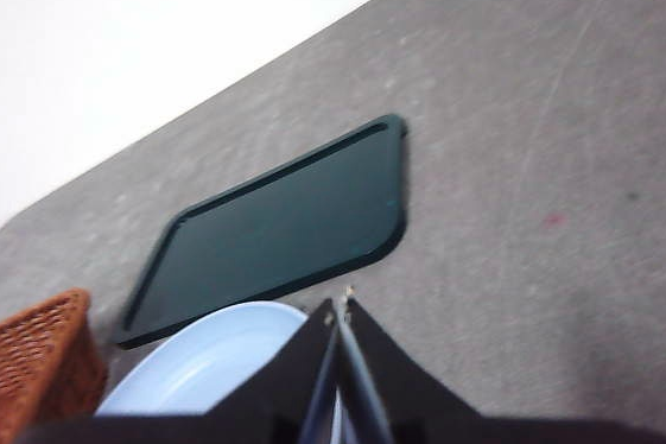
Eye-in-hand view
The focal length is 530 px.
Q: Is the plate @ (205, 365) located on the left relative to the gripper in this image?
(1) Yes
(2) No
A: (1) Yes
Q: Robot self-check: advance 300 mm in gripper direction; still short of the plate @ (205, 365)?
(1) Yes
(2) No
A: (2) No
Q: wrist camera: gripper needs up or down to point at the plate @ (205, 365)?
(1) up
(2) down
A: (2) down
